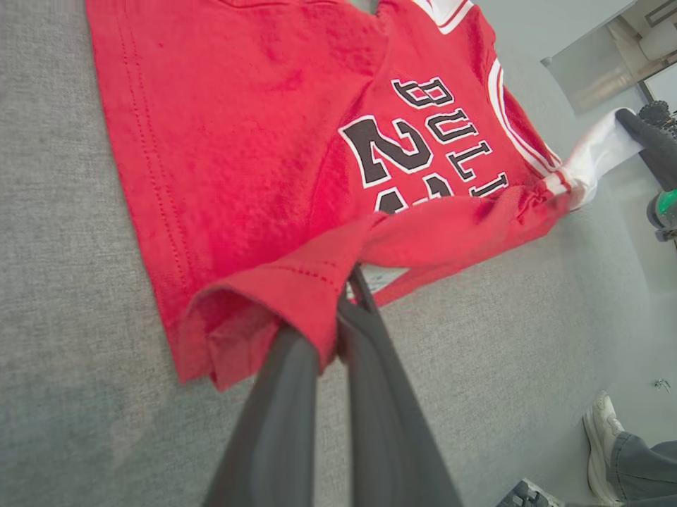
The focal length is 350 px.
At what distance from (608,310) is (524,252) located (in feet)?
0.622

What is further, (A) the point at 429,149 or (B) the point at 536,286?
(B) the point at 536,286

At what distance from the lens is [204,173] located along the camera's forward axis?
159 mm

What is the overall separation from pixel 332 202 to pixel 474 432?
0.179 meters

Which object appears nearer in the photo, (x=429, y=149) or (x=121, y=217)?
(x=121, y=217)

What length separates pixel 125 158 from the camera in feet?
0.463

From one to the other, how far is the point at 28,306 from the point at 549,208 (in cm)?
35.6

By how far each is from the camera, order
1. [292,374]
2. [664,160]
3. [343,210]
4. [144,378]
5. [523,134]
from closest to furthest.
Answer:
[292,374], [144,378], [343,210], [664,160], [523,134]

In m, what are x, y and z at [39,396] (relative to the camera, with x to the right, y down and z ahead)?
(-0.101, 0.049, 0.109)

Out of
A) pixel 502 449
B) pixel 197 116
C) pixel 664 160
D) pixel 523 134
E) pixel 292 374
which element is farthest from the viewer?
pixel 523 134

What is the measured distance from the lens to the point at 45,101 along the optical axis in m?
0.130

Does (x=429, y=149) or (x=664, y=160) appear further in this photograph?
(x=664, y=160)

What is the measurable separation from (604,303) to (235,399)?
43.7cm

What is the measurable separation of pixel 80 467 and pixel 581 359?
40.5cm

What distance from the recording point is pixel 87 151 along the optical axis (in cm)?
13.5

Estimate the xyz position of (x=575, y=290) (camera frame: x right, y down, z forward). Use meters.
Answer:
(0.246, 0.038, 0.367)

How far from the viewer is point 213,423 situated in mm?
139

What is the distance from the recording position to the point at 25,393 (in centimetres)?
10.7

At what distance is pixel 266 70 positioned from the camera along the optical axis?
0.642 ft

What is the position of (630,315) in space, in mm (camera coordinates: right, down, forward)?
(371, 79, 448)

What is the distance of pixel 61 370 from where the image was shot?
11.4 centimetres

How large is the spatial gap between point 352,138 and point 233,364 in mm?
153

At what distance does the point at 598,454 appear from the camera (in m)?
0.923
